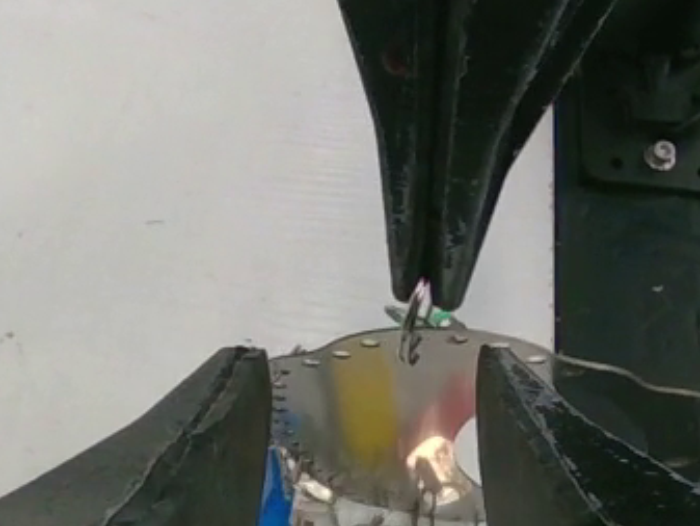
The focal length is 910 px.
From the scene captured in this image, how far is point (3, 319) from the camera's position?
0.361 m

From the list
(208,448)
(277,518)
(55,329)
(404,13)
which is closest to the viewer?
(208,448)

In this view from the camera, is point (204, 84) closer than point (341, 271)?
No

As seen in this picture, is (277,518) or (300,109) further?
(300,109)

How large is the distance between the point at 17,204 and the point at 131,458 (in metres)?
0.313

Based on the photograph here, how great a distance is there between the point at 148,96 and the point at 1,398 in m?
0.146

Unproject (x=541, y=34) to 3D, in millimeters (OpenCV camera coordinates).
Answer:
(28, -33, 129)

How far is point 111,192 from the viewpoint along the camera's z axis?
388 mm

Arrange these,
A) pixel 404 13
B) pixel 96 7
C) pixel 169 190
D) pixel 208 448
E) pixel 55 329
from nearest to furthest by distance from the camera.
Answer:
1. pixel 208 448
2. pixel 404 13
3. pixel 55 329
4. pixel 169 190
5. pixel 96 7

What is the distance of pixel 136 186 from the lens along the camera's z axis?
39.0 centimetres

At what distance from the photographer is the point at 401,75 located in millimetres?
140

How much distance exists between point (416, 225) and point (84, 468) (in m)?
0.083

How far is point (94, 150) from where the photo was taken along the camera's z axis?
1.299 ft

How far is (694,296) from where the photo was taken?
37.6 cm

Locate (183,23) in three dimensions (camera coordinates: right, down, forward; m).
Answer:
(-0.078, -0.113, 0.427)

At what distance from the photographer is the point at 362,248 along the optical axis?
1.248 ft

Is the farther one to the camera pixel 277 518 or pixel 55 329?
pixel 55 329

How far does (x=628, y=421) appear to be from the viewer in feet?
1.152

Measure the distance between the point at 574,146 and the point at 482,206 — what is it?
10.37 inches

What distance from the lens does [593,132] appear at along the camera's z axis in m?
0.403

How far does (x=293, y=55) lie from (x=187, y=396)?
32.4cm

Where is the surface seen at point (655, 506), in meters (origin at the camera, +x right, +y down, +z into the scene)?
(0.028, 0.022, 0.082)

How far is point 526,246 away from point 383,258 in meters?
0.062
